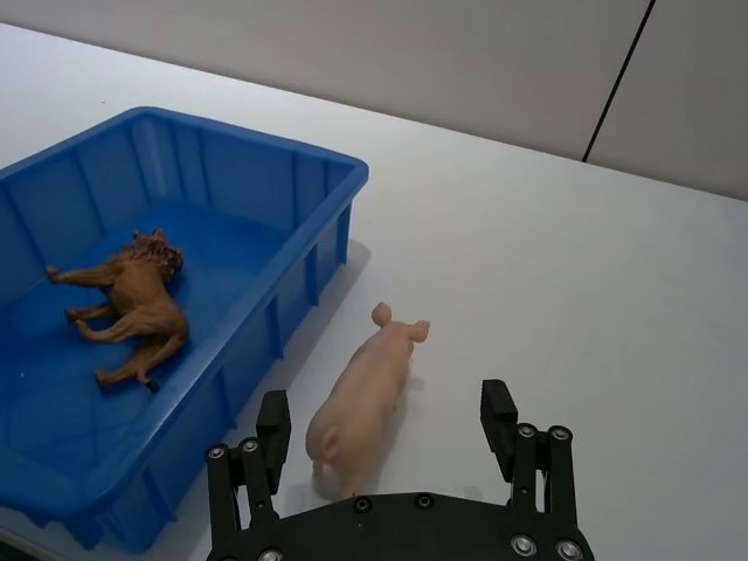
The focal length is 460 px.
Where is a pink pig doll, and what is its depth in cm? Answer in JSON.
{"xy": [364, 397], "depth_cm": 19.4}
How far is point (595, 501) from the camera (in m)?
0.22
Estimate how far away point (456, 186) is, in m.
0.43
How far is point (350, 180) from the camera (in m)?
0.28
